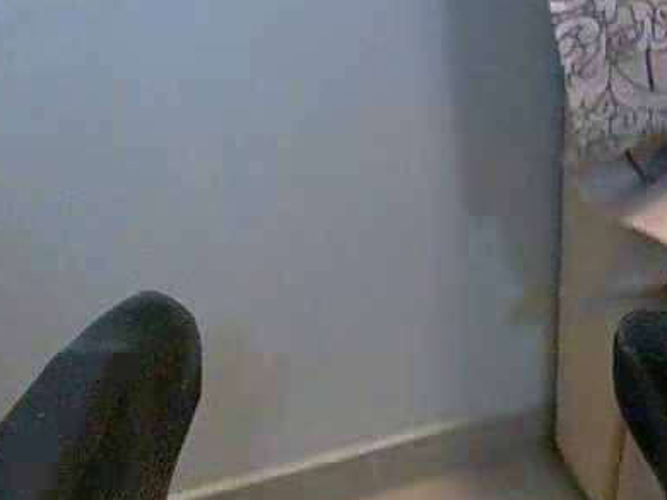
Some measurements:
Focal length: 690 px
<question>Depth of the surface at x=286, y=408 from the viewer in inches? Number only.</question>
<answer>32.5</answer>
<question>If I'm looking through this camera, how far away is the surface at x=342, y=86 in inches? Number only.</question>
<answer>23.4</answer>
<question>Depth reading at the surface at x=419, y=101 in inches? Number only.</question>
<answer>24.0</answer>
